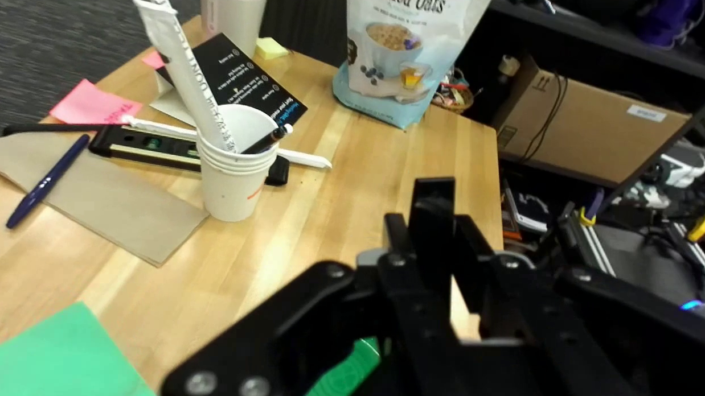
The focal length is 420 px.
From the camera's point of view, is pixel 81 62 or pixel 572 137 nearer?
pixel 572 137

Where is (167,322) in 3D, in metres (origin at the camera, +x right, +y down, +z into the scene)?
(-0.168, 0.114, 0.383)

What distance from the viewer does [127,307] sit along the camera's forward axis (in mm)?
383

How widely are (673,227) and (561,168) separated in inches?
17.75

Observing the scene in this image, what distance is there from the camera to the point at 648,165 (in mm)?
1255

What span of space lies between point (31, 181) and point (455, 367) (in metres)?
0.505

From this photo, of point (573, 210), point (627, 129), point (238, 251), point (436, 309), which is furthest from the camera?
point (627, 129)

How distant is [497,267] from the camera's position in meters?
0.125

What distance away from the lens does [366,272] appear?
0.129 m

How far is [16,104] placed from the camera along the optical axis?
5.870ft

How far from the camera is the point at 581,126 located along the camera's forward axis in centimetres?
115.4

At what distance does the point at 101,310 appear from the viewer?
37.5 centimetres

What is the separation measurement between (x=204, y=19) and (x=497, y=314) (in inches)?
26.02

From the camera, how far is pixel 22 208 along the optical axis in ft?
1.347

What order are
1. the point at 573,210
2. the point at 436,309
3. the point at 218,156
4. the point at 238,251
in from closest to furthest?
1. the point at 436,309
2. the point at 218,156
3. the point at 238,251
4. the point at 573,210

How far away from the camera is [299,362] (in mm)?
99

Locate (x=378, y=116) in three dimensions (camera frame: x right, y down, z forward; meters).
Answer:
(0.043, -0.135, 0.692)

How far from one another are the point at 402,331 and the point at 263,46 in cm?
73.0

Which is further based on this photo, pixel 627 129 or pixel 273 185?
pixel 627 129

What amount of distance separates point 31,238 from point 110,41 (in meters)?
2.300

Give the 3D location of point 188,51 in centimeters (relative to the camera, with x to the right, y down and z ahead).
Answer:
(-11.3, -10.1, 28.7)

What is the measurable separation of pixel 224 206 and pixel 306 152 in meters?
0.180
